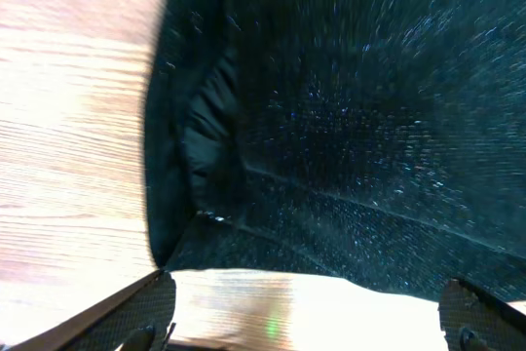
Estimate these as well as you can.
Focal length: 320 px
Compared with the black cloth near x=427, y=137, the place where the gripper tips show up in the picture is lower.
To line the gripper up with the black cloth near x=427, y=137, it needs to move 3.5in right.
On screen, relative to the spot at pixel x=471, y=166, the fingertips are lower.
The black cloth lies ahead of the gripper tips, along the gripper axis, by 6.0in.
